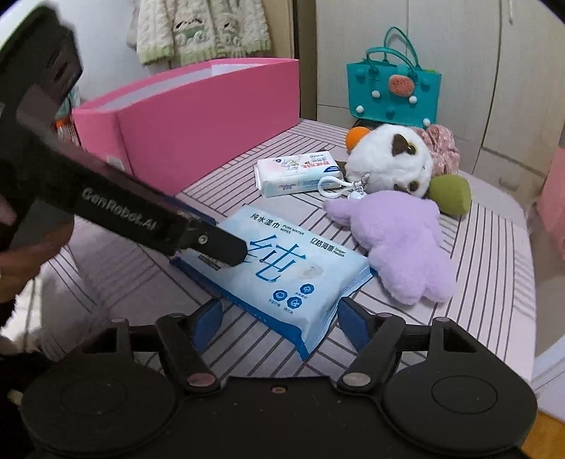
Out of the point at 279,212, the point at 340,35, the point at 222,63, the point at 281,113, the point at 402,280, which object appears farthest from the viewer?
the point at 340,35

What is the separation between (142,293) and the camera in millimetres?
172

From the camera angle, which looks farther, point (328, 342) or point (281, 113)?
point (281, 113)

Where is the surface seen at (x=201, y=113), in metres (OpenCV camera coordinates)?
(-0.078, -0.136, 0.240)

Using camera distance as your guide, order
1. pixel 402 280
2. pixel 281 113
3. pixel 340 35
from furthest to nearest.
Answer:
pixel 340 35
pixel 281 113
pixel 402 280

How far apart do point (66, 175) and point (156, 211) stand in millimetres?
42

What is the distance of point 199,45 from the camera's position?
738 millimetres

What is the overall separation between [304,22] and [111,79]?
3.408 feet

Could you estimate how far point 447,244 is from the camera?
19.8 cm

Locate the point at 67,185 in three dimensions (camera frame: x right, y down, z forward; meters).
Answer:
(-0.078, -0.022, 0.073)

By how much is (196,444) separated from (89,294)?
191mm

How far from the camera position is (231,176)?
0.930 ft

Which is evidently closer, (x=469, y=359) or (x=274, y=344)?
(x=469, y=359)

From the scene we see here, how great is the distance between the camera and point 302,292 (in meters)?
0.150

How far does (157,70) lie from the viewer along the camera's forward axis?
0.746 m

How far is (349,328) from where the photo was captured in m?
0.119

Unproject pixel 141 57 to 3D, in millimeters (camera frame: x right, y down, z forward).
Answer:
(-476, -655, 652)

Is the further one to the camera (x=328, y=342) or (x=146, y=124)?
(x=146, y=124)

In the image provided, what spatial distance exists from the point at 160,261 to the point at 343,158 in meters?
0.239

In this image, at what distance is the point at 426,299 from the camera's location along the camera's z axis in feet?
0.528

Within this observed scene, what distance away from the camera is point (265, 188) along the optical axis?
0.801ft

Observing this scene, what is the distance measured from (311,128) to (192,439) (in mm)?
418

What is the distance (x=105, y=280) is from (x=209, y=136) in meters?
0.181
